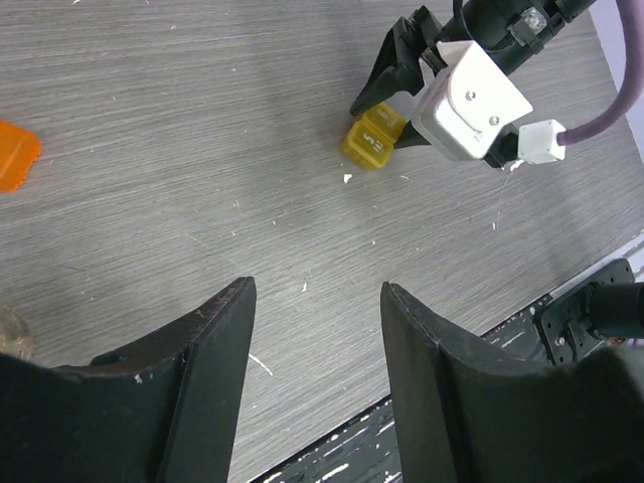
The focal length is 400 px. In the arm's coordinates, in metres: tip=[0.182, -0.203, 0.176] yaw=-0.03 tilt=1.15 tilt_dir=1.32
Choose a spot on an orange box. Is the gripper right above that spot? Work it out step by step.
Orange box: at (21, 148)
Where the gripper would land: (221, 308)
Offset right in the picture ≈ -0.130 m
Offset up in the picture ≈ 0.089 m
Picture right, in the arm's axes = (cos(yaw), sin(yaw)) = (cos(-0.03), sin(-0.03)) = (1.000, -0.030)
Picture up, in the arm's axes = (-sin(yaw), cos(yaw)) = (0.030, 1.000)
Move = offset right × picture right + offset up × picture up = -0.130 × (1.000, -0.030) + 0.089 × (0.030, 1.000) = (-0.127, 0.093) m
Goal = tip + move = (0.182, -0.203) + (-0.127, 0.093) = (0.055, -0.110) m
Distance to move = √((-0.127)² + 0.093²) = 0.157 m
Lined up (within 0.02 m)? 0.157 ≥ 0.02, so no
